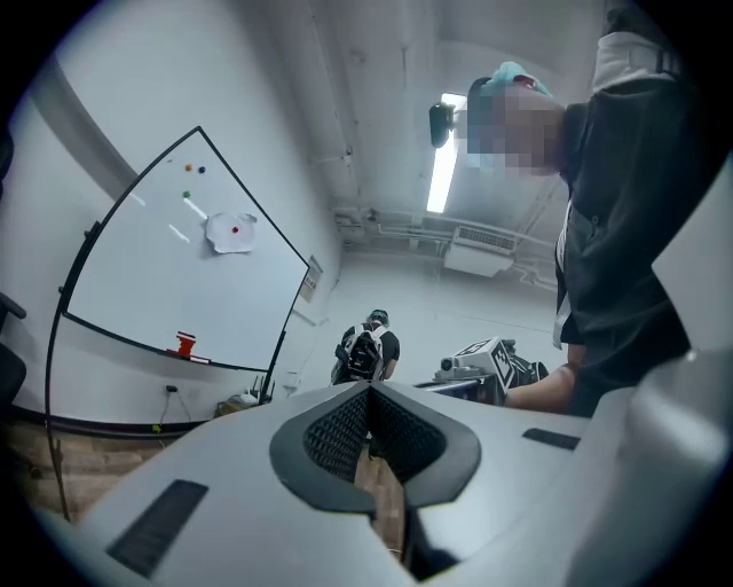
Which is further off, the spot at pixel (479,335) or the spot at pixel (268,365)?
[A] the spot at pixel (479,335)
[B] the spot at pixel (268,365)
[A]
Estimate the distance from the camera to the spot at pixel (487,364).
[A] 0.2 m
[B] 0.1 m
[A]
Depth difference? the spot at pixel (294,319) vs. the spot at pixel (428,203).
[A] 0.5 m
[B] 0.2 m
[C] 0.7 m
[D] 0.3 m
[A]
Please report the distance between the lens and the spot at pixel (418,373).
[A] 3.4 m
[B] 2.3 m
[B]
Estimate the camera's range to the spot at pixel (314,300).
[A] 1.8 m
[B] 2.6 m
[B]
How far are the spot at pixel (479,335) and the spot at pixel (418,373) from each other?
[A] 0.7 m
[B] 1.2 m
[B]
